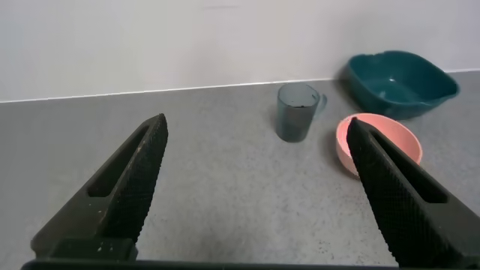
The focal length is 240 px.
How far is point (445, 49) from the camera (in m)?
0.668
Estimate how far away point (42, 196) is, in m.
0.471
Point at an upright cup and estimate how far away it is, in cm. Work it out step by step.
Position in the image: (296, 112)
Opposite edges: (279, 136), (308, 84)
Span in pixels = sqrt((308 - 279)^2 + (136 - 84)^2) = 60 px
Actual span: about 12.7 cm
Depth = focal length * actual span / span in pixels = 240 * 12.7 / 60 = 50.8 cm
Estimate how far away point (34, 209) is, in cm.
45.2
